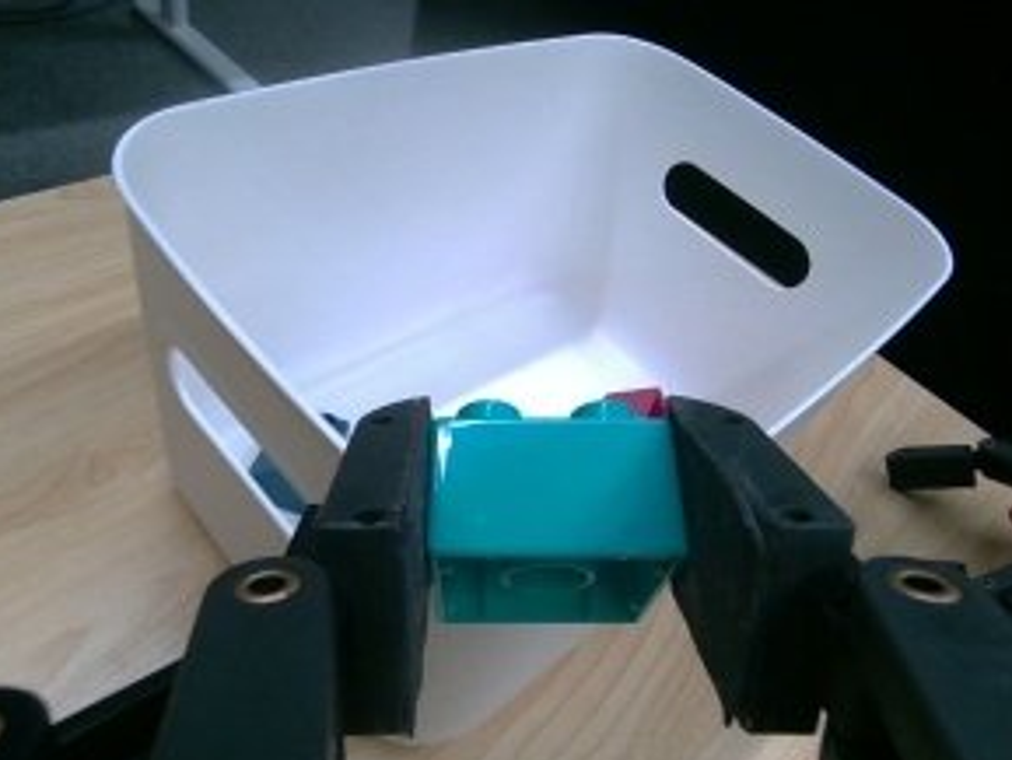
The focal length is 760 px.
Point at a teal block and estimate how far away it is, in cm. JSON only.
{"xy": [558, 544], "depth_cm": 9.2}
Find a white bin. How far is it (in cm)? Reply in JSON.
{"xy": [414, 236], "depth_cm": 33.8}
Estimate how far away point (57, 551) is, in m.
0.281
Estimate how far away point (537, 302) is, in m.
0.421
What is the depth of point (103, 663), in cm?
26.0
